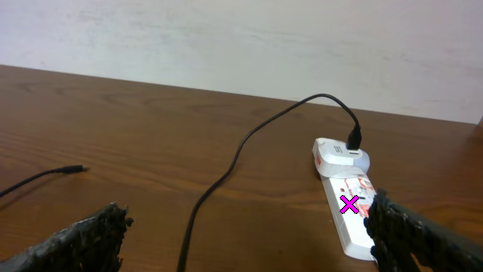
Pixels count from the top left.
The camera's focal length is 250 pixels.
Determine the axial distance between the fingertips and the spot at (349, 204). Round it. About 6 inches.
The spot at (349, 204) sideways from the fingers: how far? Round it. 5 inches to the right.
